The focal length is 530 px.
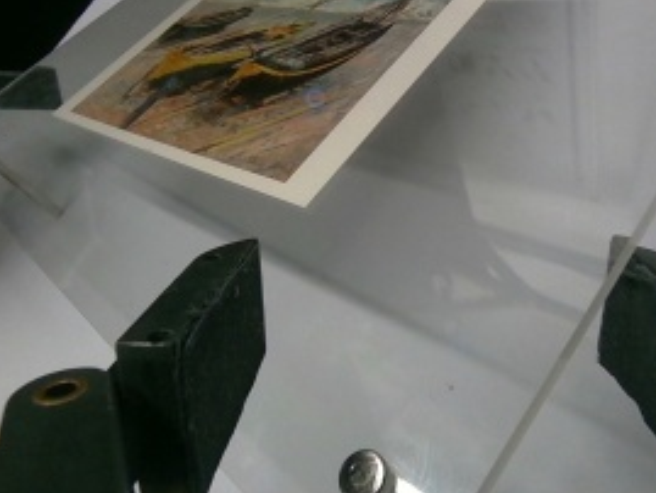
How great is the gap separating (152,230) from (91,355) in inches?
2.42

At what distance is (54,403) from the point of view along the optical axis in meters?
0.066

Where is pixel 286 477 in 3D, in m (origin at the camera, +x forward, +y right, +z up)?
(0.160, -0.012, -0.068)

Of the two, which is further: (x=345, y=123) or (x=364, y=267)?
(x=364, y=267)

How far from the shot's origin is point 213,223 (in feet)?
0.785

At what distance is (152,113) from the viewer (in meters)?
0.205

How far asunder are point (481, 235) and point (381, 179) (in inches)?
1.95

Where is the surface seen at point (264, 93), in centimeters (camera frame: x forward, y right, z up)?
(17.6, -2.0, 5.0)

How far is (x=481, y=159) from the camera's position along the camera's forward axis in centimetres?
17.0

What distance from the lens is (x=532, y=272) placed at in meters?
0.142

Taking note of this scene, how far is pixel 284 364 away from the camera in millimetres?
180

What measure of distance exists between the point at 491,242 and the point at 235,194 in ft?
0.412

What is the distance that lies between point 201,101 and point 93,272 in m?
0.127

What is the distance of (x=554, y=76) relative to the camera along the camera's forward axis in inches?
6.57

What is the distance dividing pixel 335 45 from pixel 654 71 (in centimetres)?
10.1

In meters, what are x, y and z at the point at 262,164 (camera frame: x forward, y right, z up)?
(0.149, -0.018, 0.023)

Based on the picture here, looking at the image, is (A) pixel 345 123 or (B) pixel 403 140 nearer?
(A) pixel 345 123

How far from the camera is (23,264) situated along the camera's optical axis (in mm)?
326

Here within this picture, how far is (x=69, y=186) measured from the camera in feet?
1.107

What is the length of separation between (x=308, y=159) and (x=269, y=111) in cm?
3.5

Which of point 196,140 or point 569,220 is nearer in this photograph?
point 569,220

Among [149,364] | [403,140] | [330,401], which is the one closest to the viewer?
[149,364]

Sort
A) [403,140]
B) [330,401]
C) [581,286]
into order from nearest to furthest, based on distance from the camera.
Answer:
[581,286]
[330,401]
[403,140]
